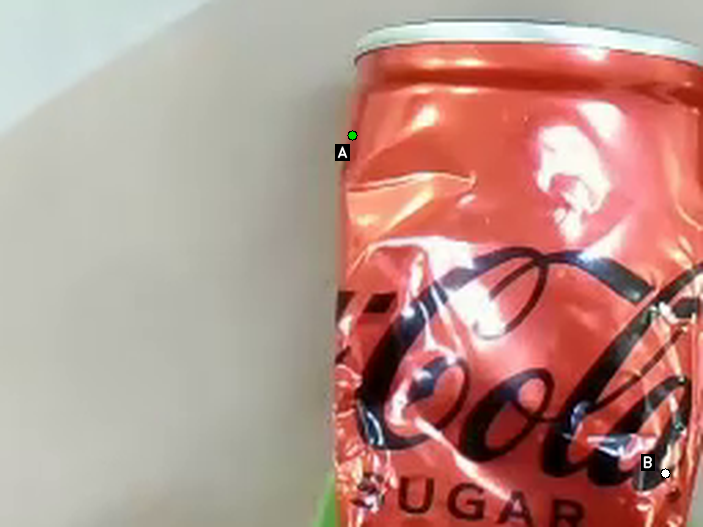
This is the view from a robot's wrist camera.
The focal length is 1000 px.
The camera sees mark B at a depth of 11.0 cm.
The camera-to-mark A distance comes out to 12.1 cm.
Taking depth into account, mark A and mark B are 5.5 cm apart.
